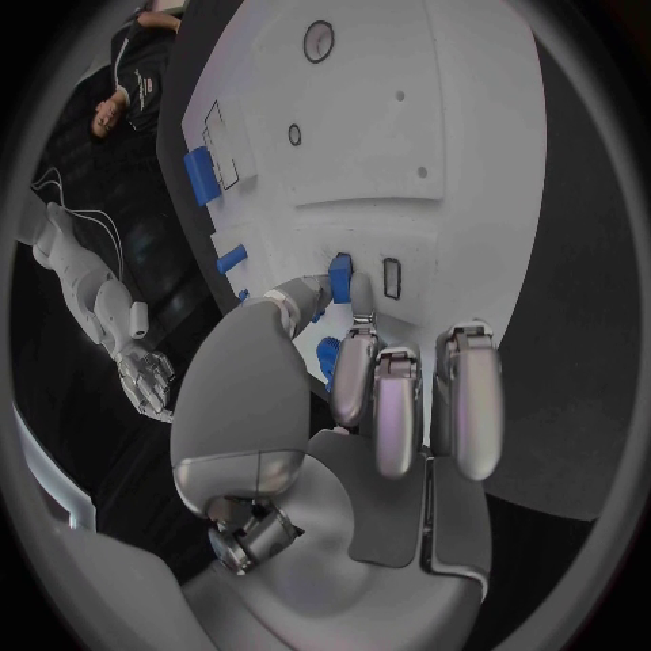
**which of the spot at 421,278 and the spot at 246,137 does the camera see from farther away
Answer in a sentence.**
In terms of distance to the camera, between the spot at 421,278 and the spot at 246,137 the larger belongs to the spot at 246,137.

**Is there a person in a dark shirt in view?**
Yes, a person in a dark shirt is in view.

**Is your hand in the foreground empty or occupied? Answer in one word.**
Occupied

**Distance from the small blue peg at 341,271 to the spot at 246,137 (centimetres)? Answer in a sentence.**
Going straight from the spot at 246,137 to the small blue peg at 341,271 covers 13.3 centimetres.

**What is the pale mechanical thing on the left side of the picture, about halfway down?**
It is a robot arm with a jointed hand at its end.

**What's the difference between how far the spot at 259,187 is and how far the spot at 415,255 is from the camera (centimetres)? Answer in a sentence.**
Along the viewing axis, the spot at 259,187 lies beyond the spot at 415,255 by 5.4 centimetres.

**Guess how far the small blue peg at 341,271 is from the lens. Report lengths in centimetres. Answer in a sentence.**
From the viewpoint of this photo, the small blue peg at 341,271 is 11.5 centimetres away.

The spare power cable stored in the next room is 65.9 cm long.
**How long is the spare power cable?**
65.9 cm

